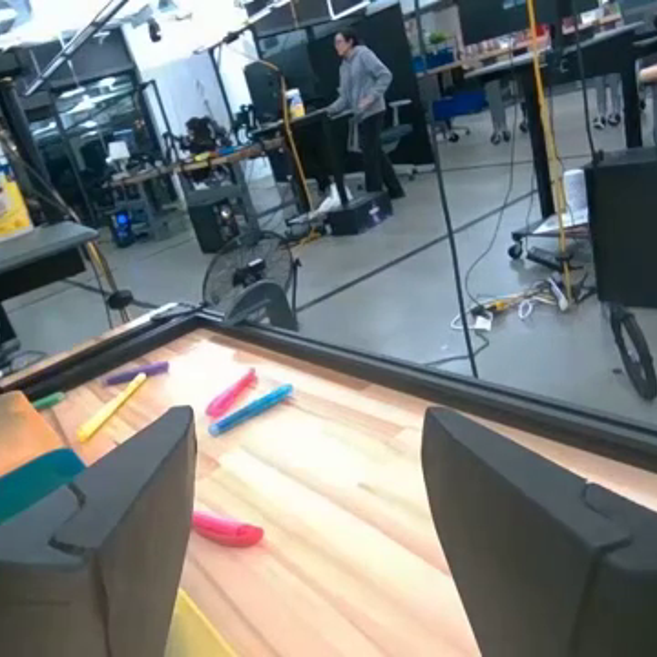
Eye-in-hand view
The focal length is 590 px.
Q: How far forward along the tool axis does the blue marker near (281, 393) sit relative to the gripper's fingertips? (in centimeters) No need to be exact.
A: 40cm
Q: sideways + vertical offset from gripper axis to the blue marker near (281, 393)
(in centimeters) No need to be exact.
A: right by 1cm / down by 19cm
